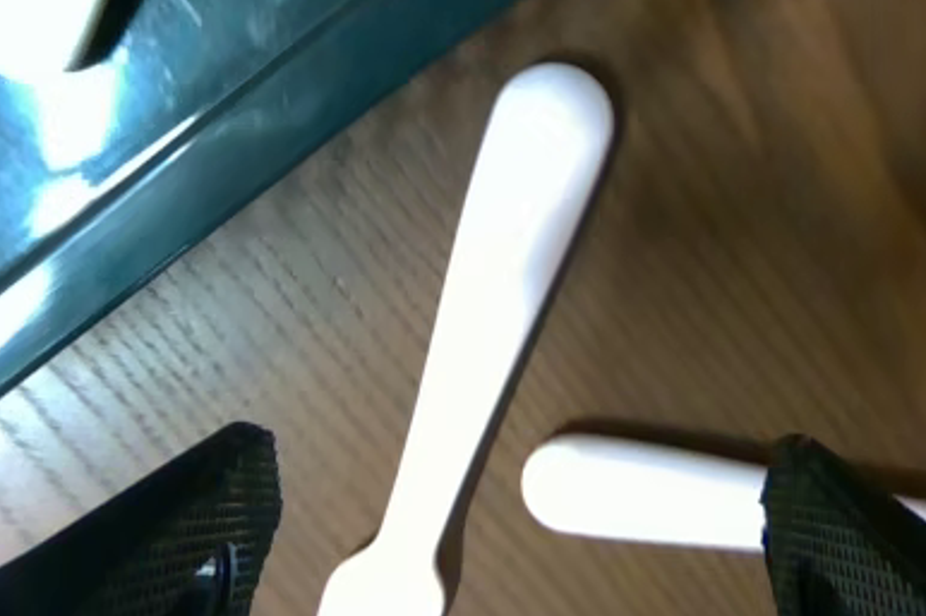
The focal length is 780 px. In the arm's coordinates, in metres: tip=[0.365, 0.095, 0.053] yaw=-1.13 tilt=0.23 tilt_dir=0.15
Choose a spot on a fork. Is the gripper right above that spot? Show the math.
Fork: pixel (488, 291)
Where the gripper would land: (495, 309)
Error right in the picture ≈ -0.001 m
Error up in the picture ≈ 0.004 m
Picture right, in the arm's axes = (cos(yaw), sin(yaw)) = (cos(-1.13), sin(-1.13)) = (0.427, -0.904)
Picture up, in the arm's axes = (-sin(yaw), cos(yaw)) = (0.904, 0.427)
Move = error right × picture right + error up × picture up = -0.001 × (0.427, -0.904) + 0.004 × (0.904, 0.427) = (0.003, 0.003) m
Target = tip + move = (0.365, 0.095) + (0.003, 0.003) = (0.368, 0.098) m
Distance to move = √(0.003² + 0.003²) = 0.004 m
Lined up (within 0.02 m)? 0.004 < 0.02, so yes
